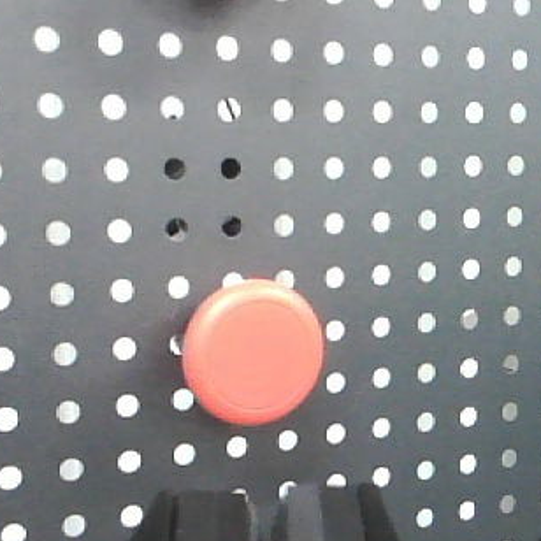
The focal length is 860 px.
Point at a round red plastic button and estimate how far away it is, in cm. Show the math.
Location: (252, 350)
Endpoints: (200, 403), (304, 299)
Span in pixels = sqrt((304 - 200)**2 + (403 - 299)**2) = 147 px
Physical span ~ 3.9 cm
Distance from the camera = focal length * physical span / span in pixels = 860 * 3.9 / 147 = 22.8 cm
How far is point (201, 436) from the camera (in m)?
0.246
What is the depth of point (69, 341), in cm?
22.5
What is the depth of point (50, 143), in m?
0.216
